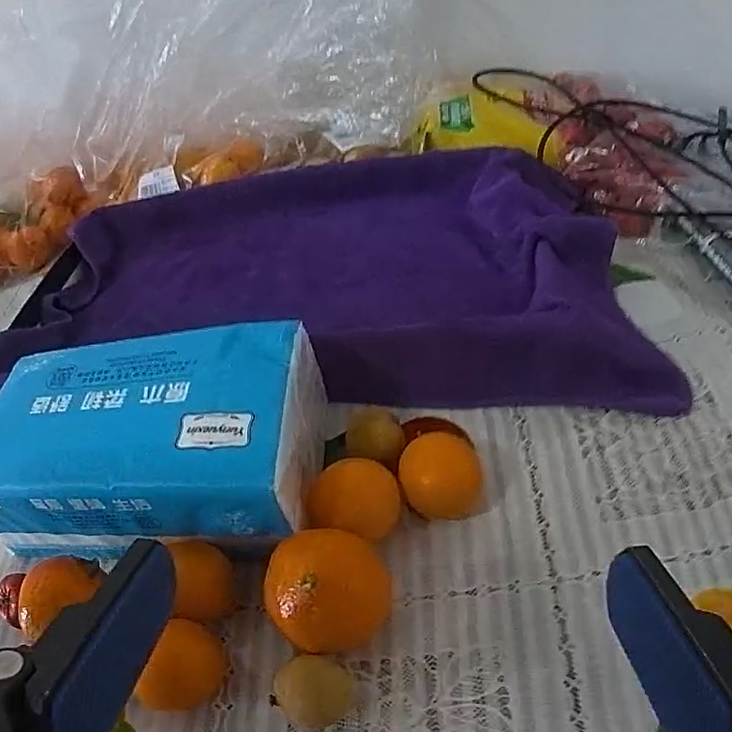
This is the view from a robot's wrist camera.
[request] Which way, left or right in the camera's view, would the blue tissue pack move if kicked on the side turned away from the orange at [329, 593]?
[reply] right
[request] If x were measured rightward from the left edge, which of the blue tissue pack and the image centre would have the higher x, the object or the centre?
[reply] the centre
